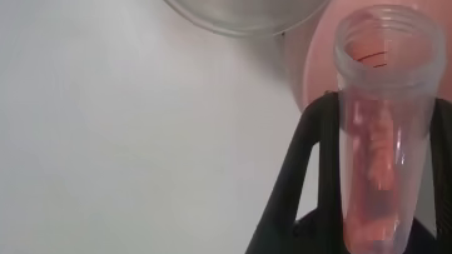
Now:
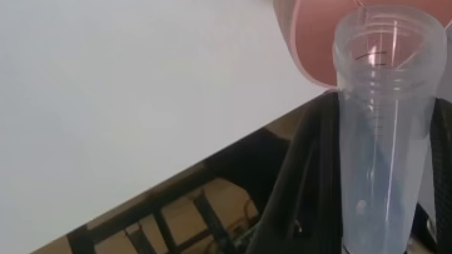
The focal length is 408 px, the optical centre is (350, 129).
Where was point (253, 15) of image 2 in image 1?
[277, 101]
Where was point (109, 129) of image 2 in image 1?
[149, 227]
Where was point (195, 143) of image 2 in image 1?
[235, 236]
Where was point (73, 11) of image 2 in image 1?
[110, 114]
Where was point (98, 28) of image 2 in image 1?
[133, 127]
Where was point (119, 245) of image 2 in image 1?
out of view
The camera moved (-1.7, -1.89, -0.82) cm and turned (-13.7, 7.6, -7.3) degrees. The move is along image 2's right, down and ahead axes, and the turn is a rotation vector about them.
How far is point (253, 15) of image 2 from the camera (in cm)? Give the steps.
Same point in image 1: (277, 101)
Lens distortion: small
Without the rotation = (277, 101) rotated by (13.7, -7.6, 7.3) degrees = (225, -17)
Disparity in y = -17 - 15 = -32 px
Pixels from centre = -17 - 129 = -146 px
Depth = (focal length * move down - pixels from centre * move ahead) / disparity = (408 * (-1.89) - (-146) * (-0.82)) / (-32) = (-771.12 - 119.72) / (-32) = -890.84 / (-32) = 27.8 cm
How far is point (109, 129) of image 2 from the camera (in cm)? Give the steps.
Same point in image 1: (149, 227)
Lens distortion: small
Without the rotation = (149, 227) rotated by (13.7, -7.6, 7.3) degrees = (77, 100)
Disparity in x = 77 - 109 = -32 px
Pixels from centre = 77 - 350 = -273 px
Depth = (focal length * move right - pixels from centre * move ahead) / disparity = (408 * (-1.7) - (-273) * (-0.82)) / (-32) = (-693.6 - 223.86) / (-32) = -917.46 / (-32) = 28.7 cm
